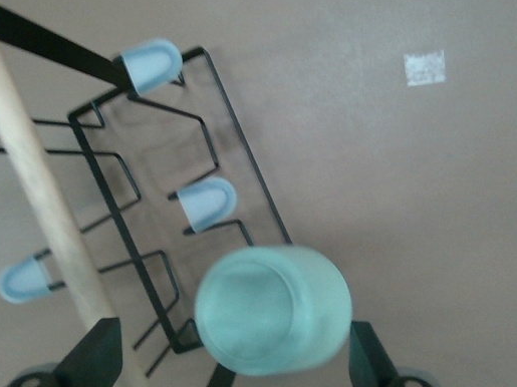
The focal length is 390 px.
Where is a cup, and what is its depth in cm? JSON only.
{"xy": [272, 312], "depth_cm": 19.8}
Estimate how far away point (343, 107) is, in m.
0.310
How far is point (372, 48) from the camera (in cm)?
30.4
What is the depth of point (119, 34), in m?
0.329
